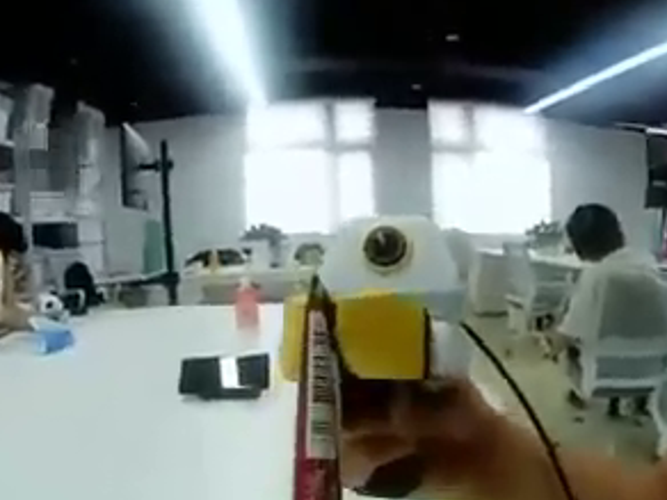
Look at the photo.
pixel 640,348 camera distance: 148.3 cm.
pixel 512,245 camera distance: 468.9 cm.
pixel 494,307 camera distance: 467.8 cm.
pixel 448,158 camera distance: 494.6 cm.
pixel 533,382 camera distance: 281.2 cm.
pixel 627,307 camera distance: 149.2 cm.
